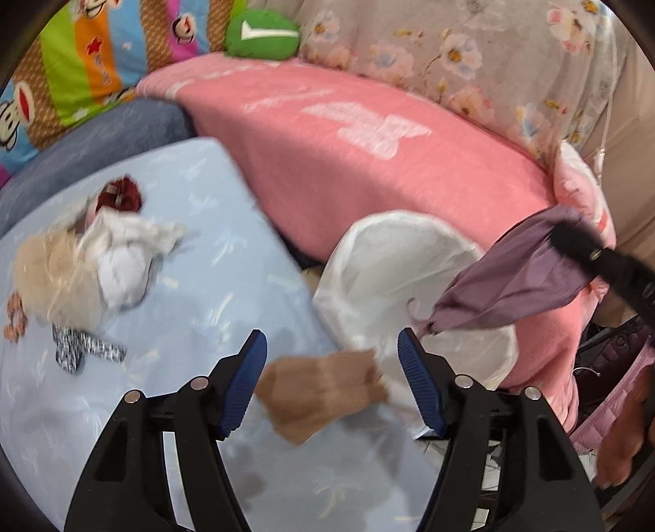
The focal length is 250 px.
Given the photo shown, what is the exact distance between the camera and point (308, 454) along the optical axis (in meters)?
0.158

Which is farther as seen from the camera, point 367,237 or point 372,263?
point 372,263

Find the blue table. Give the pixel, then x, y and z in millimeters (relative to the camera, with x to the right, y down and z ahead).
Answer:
(184, 286), at (-148, 19, 219)

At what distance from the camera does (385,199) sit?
1.173 ft

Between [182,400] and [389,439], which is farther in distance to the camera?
[389,439]

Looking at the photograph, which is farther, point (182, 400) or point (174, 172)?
point (174, 172)

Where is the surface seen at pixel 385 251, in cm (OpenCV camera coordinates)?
(7.6, -2.5, 36.4)

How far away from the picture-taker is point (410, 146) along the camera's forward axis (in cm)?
42.3

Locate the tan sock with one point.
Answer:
(323, 388)

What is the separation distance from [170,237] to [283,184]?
0.279 meters

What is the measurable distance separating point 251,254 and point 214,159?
8.65 inches

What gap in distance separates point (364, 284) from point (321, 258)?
0.118 m

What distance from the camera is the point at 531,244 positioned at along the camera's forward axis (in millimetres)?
129

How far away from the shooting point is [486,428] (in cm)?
5.0

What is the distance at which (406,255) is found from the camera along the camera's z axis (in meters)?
0.373

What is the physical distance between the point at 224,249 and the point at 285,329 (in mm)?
114

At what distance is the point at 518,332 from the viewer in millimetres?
328

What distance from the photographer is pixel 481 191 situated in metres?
0.389

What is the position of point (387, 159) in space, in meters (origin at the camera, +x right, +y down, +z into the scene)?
(0.085, -0.171, 0.365)
